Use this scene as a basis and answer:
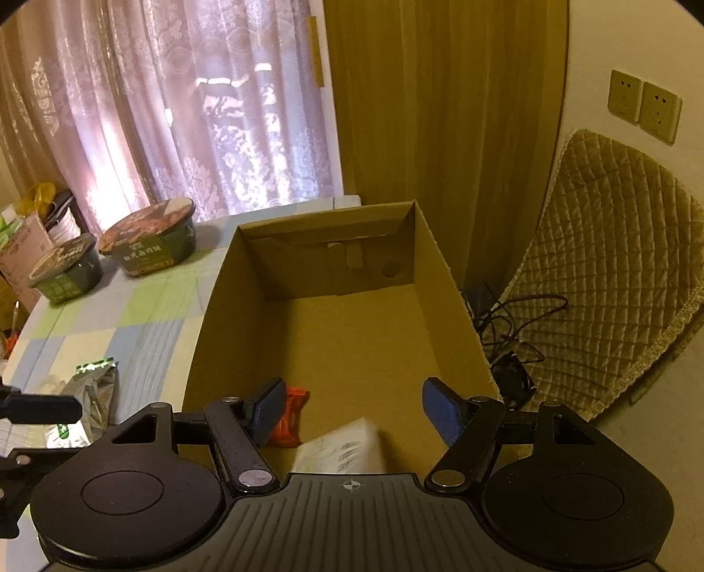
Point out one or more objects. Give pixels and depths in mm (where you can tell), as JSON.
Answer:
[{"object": "blurred white packet", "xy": [344, 445]}, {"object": "green-and-white pouch", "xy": [95, 392], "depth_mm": 316}, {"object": "open cardboard box", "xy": [210, 335], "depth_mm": 266}]

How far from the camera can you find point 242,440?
0.073 meters

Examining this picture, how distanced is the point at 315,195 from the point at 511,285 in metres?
1.055

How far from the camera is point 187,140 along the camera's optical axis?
4.006 feet

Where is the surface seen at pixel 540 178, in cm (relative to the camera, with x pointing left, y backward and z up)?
(-45.0, -65.5, 30.2)

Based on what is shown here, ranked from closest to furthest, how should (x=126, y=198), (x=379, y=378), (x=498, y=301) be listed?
(x=379, y=378)
(x=498, y=301)
(x=126, y=198)

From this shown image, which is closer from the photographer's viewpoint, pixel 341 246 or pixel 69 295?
pixel 341 246

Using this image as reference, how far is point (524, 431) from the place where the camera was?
80 millimetres

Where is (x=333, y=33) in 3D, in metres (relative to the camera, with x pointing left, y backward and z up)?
(0.032, -0.413, 0.454)

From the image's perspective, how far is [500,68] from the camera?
46.7 cm

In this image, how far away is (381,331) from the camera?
398 mm

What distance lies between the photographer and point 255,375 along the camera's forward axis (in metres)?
0.356

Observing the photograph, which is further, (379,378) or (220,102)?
(220,102)

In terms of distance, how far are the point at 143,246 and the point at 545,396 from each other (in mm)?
864

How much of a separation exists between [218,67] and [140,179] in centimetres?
62.8

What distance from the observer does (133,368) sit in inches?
15.23

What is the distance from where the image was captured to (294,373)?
0.367 meters

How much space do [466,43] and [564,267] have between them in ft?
1.578
